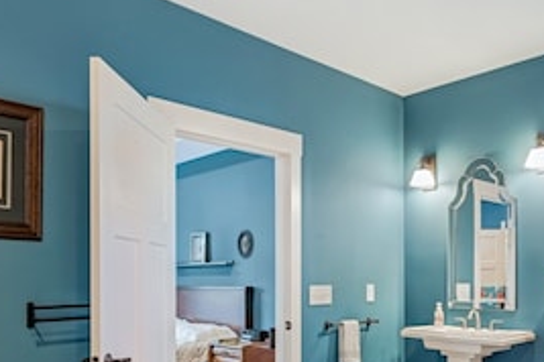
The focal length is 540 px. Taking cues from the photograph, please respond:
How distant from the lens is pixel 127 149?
2.48 metres

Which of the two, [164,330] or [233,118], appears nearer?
[164,330]

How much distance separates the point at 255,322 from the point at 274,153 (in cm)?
263

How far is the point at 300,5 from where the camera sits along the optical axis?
3297 millimetres

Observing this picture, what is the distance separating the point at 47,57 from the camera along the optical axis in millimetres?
2736

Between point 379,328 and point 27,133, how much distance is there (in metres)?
2.90

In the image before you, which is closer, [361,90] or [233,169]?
[361,90]

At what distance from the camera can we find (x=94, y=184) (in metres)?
2.17

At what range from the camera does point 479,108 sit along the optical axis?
4.18 m

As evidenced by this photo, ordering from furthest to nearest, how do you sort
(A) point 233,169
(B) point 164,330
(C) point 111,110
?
(A) point 233,169, (B) point 164,330, (C) point 111,110

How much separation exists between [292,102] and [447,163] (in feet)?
4.59

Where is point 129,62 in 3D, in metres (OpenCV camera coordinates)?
(-0.74, -0.60, 3.03)

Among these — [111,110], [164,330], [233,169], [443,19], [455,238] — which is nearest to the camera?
[111,110]

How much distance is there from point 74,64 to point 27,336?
1.33 m

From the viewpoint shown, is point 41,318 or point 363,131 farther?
point 363,131

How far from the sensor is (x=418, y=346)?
4224mm

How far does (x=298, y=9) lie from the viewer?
334 centimetres

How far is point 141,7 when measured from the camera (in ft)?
10.3

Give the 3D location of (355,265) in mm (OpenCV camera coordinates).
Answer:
(657, 670, 4090)

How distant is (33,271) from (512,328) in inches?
125

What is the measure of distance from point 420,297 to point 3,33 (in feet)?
11.1

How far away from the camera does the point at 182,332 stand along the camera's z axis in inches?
215

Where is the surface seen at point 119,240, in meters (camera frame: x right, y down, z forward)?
(-0.65, 0.27, 2.33)
